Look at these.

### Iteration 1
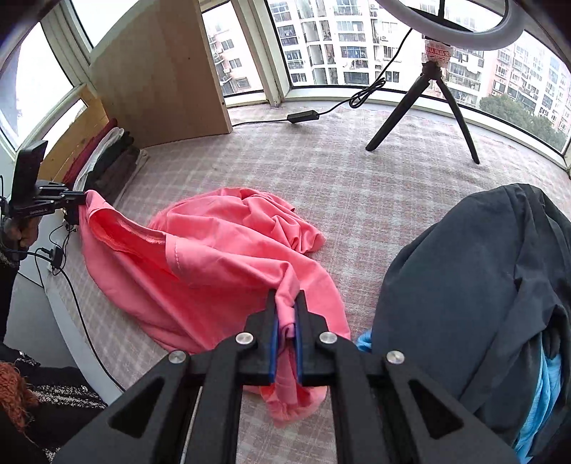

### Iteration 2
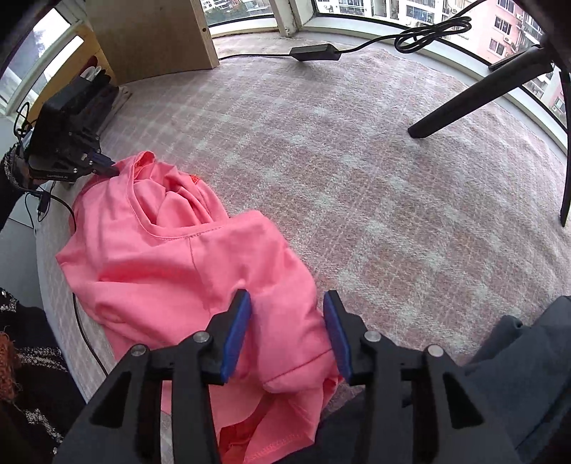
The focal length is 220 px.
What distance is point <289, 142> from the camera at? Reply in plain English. Close to 6.9 inches.
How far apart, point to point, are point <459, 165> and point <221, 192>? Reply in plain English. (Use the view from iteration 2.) Close to 8.0 inches.
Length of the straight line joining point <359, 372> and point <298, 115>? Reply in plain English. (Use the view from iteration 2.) Just about 7.9 inches.
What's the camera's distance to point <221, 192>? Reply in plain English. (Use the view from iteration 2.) About 7.0 inches from the camera.
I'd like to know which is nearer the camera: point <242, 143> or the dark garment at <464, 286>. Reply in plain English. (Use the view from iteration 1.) The dark garment at <464, 286> is closer.
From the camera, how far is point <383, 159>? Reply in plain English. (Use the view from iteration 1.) Roughly 12.4 inches from the viewpoint.
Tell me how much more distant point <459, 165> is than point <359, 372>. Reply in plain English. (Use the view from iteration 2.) Around 2.8 inches, I think.
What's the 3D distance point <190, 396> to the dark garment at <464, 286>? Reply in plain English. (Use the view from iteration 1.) About 9.0 inches, straight-line.
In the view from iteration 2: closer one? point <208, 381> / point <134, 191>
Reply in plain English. Point <208, 381> sits closer.
